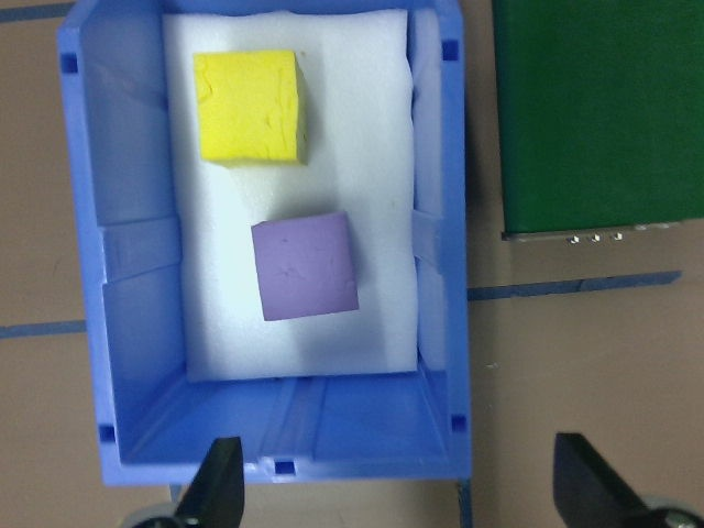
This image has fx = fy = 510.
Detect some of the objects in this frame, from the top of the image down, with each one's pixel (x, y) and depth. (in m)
white foam sheet: [355, 67], 0.354 m
yellow foam cube: [251, 103], 0.299 m
purple foam cube: [305, 266], 0.312 m
blue plastic bin: [154, 426], 0.318 m

